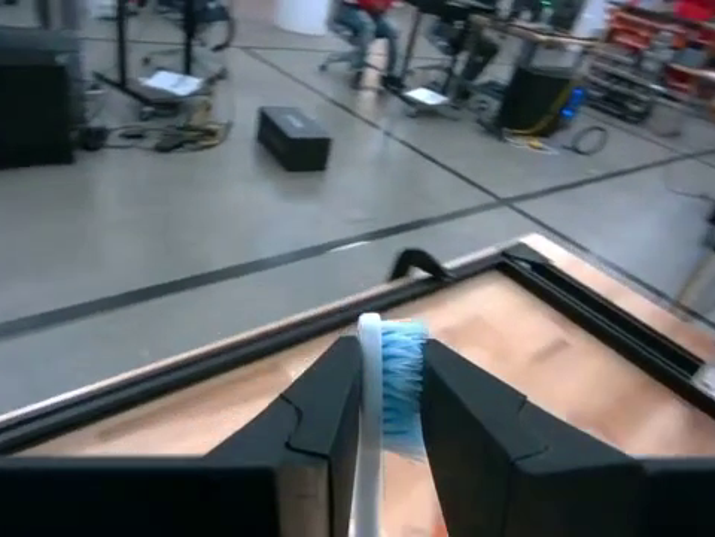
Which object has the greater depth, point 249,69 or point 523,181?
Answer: point 249,69
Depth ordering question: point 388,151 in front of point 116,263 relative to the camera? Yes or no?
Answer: No
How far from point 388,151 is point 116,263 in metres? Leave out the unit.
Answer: 2.08
